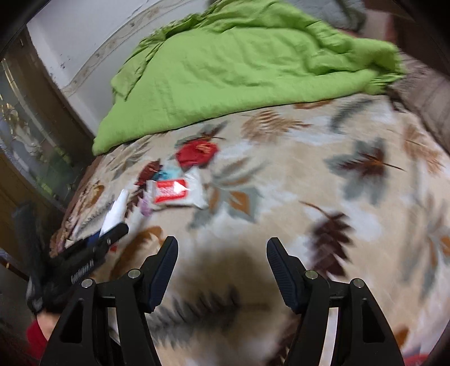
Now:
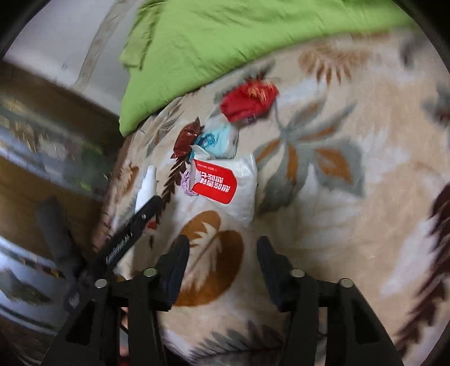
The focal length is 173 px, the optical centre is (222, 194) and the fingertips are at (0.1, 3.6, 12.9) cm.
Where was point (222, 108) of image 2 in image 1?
[176, 156]
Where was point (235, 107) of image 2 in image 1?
[185, 157]
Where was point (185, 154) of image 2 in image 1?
[145, 184]
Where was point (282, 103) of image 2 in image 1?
[219, 158]
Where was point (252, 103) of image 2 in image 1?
[198, 156]
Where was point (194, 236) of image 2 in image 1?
[142, 242]
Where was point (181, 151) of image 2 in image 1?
[143, 181]
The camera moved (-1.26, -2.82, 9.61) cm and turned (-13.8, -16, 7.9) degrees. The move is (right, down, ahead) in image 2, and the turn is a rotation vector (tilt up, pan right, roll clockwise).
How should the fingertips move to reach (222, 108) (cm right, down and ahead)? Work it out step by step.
Match in image 1: (176, 156)
Lens distortion: small
With the camera's turn undone = (176, 156) rotated by (13.8, 16, -7.9) degrees = (216, 115)
Parallax in y = 115 − 108 = 7 px, too small to triangulate
Depth ≈ 21.1 cm
Right of the camera ≈ 0.0 cm
Down from the camera ≈ -11.4 cm
Offset = (right, down, depth) − fingertips = (0.0, -11.4, 21.1) − (0.1, 3.6, 12.9) = (-0.1, -15.0, 8.2) cm
Would closing now pinch that exact spot? no
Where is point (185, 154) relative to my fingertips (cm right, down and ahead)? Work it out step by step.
Match in image 1: (145, 184)
Lens distortion: small
With the camera's turn undone = (145, 184) rotated by (13.8, 16, -7.9) degrees = (193, 150)
Parallax in x = 193 − 185 = 8 px, too small to triangulate
Depth ≈ 28.9 cm
Right of the camera ≈ -6.3 cm
Down from the camera ≈ -6.9 cm
Offset = (right, down, depth) − fingertips = (-6.3, -6.9, 28.9) − (0.1, 3.6, 12.9) = (-6.4, -10.5, 16.0) cm
Would closing now pinch that exact spot? no
